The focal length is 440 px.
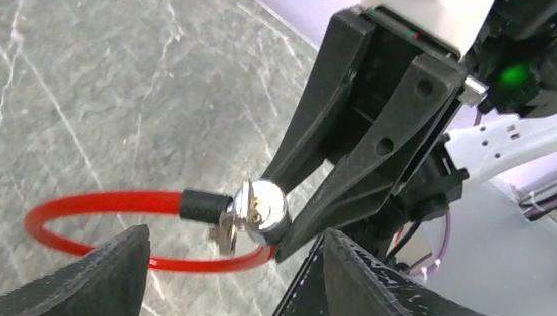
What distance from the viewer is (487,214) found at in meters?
0.728

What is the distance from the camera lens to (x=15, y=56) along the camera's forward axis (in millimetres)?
485

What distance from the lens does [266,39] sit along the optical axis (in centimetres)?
71.0

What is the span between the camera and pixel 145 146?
500 millimetres

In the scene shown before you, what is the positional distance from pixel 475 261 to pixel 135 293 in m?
0.634

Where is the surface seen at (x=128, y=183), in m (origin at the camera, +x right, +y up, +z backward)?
(-0.164, -0.028, -0.464)

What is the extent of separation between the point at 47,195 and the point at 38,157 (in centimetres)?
4.5

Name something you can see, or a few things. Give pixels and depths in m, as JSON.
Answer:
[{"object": "green indicator light", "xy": [515, 73], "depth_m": 0.302}]

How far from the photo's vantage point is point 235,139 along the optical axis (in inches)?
22.40

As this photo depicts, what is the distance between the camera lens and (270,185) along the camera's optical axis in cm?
20.0

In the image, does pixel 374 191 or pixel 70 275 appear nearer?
pixel 70 275

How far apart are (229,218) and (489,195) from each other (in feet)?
2.208

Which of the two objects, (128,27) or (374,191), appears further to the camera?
(128,27)

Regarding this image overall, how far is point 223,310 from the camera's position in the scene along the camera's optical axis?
17.21 inches

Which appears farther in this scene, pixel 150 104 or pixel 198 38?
pixel 198 38

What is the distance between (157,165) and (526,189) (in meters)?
0.650

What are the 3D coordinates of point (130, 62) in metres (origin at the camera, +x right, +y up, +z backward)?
(-0.191, 0.122, -0.557)

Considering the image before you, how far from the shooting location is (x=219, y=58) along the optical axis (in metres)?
0.638
